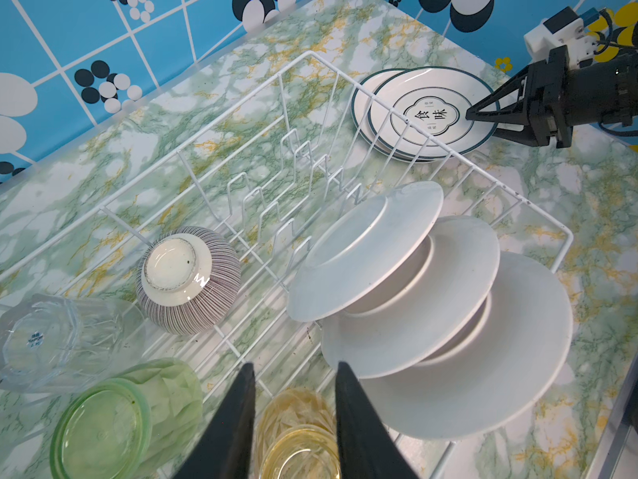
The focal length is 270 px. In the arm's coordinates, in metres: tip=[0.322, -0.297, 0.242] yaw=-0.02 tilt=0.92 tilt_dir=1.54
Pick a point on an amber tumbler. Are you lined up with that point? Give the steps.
Amber tumbler: at (298, 439)
Where the gripper would land if lowered straight down: (288, 366)
Gap right in the image ~ 0.006 m
Gap up in the image ~ -0.040 m
Image right, in the arm's axes = (cos(yaw), sin(yaw)) = (cos(-0.02), sin(-0.02)) = (1.000, -0.020)
Image up, in the arm's axes = (-sin(yaw), cos(yaw)) = (0.020, 1.000)
Move = gap right * image right + gap up * image up = 0.006 * (1.000, -0.020) + (-0.040) * (0.020, 1.000) = (0.005, -0.040) m
New position = tip + move = (0.322, -0.297) + (0.005, -0.040) = (0.327, -0.337) m
Distance to move = sqrt(0.005**2 + (-0.040)**2) = 0.040 m
Lined up (within 0.02 m)? 0.040 >= 0.02, so no
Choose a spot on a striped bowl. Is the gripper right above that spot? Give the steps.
Striped bowl: at (188, 280)
Where the gripper would land if lowered straight down: (288, 366)
Gap right in the image ~ -0.094 m
Gap up in the image ~ 0.070 m
Image right, in the arm's axes = (cos(yaw), sin(yaw)) = (cos(-0.02), sin(-0.02)) = (1.000, -0.020)
Image up, in the arm's axes = (-sin(yaw), cos(yaw)) = (0.020, 1.000)
Move = gap right * image right + gap up * image up = -0.094 * (1.000, -0.020) + 0.070 * (0.020, 1.000) = (-0.093, 0.072) m
New position = tip + move = (0.322, -0.297) + (-0.093, 0.072) = (0.229, -0.225) m
Distance to move = sqrt((-0.093)**2 + 0.072**2) = 0.118 m
Lined up (within 0.02 m)? 0.118 >= 0.02, so no
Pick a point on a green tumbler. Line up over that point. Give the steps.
Green tumbler: at (126, 418)
Where the gripper would land if lowered straight down: (288, 366)
Gap right in the image ~ -0.113 m
Gap up in the image ~ -0.027 m
Image right, in the arm's axes = (cos(yaw), sin(yaw)) = (cos(-0.02), sin(-0.02)) = (1.000, -0.020)
Image up, in the arm's axes = (-sin(yaw), cos(yaw)) = (0.020, 1.000)
Move = gap right * image right + gap up * image up = -0.113 * (1.000, -0.020) + (-0.027) * (0.020, 1.000) = (-0.114, -0.025) m
New position = tip + move = (0.322, -0.297) + (-0.114, -0.025) = (0.208, -0.322) m
Distance to move = sqrt((-0.114)**2 + (-0.025)**2) = 0.117 m
Lined up before moving (within 0.02 m)? 0.117 >= 0.02, so no
